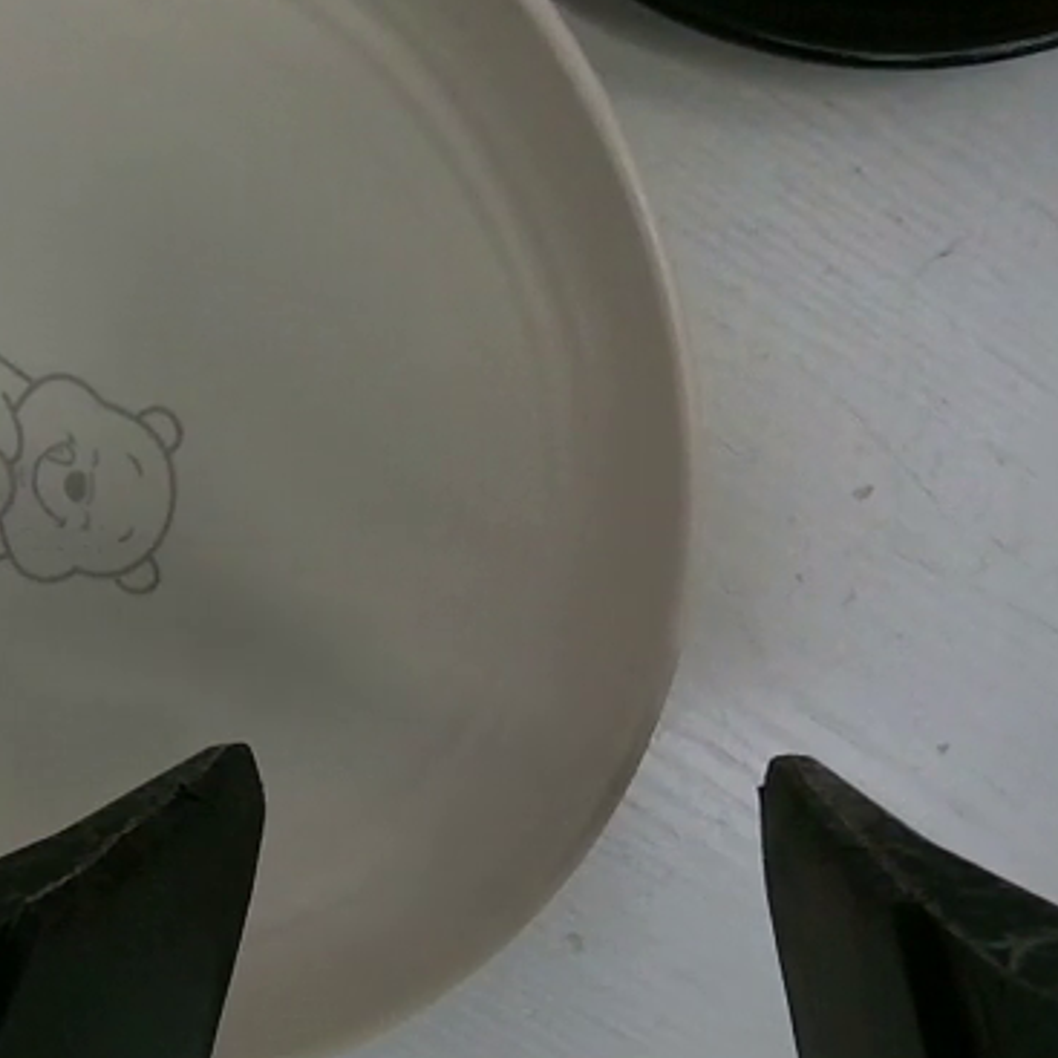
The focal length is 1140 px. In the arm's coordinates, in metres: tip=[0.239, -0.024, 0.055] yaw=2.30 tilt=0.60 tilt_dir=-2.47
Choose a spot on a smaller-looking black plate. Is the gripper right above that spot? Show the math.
Smaller-looking black plate: pixel (903, 7)
Where the gripper would land: (506, 684)
Gap right in the image ≈ 0.052 m
Gap up in the image ≈ 0.097 m
Image right, in the arm's axes = (cos(yaw), sin(yaw)) = (cos(2.30), sin(2.30)) = (-0.666, 0.746)
Image up, in the arm's axes = (-sin(yaw), cos(yaw)) = (-0.746, -0.666)
Move = gap right · image right + gap up · image up = 0.052 · (-0.666, 0.746) + 0.097 · (-0.746, -0.666) = (-0.107, -0.026) m
Goal = tip + move = (0.239, -0.024) + (-0.107, -0.026) = (0.132, -0.050) m
Length of the move = √((-0.107)² + (-0.026)²) = 0.110 m
Lined up (within 0.02 m)? 0.110 ≥ 0.02, so no
